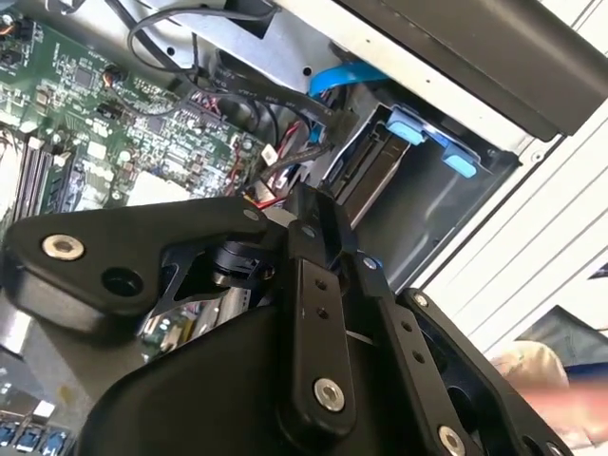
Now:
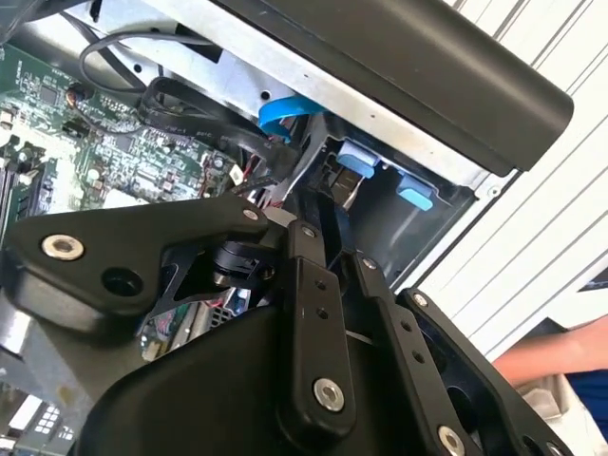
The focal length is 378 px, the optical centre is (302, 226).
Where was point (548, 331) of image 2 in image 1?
[557, 318]
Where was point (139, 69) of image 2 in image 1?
[172, 52]
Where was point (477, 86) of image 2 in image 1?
[528, 52]
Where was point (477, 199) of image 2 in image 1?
[520, 164]
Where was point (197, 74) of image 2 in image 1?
[242, 50]
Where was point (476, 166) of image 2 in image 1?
[522, 131]
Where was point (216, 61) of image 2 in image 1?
[261, 37]
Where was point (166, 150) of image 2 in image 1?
[198, 131]
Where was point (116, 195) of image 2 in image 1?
[146, 177]
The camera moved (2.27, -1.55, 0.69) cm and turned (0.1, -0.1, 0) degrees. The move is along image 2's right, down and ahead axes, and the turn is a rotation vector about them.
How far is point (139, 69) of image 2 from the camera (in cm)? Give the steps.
Same point in image 1: (172, 52)
Lens distortion: small
Without the rotation = (172, 52) rotated by (-0.1, 0.1, 0) degrees = (173, 53)
Parallax in x = 173 − 139 = 34 px
Pixels from centre = 173 − 302 = -129 px
Depth = (focal length × move right − pixels from centre × move ahead) ÷ parallax = (378 × 2.27 − (-129) × 0.69) ÷ 34 = (858.06 − (-89.01)) ÷ 34 = 947.07 ÷ 34 = 27.9 cm
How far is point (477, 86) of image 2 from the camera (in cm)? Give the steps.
Same point in image 1: (528, 52)
Lens distortion: small
Without the rotation = (528, 52) rotated by (-0.1, 0.1, 0) degrees = (529, 53)
Parallax in x = 529 − 477 = 52 px
Pixels from centre = 529 − 302 = 227 px
Depth = (focal length × move right − pixels from centre × move ahead) ÷ parallax = (378 × 2.27 − 227 × 0.69) ÷ 52 = (858.06 − 156.63) ÷ 52 = 701.43 ÷ 52 = 13.5 cm
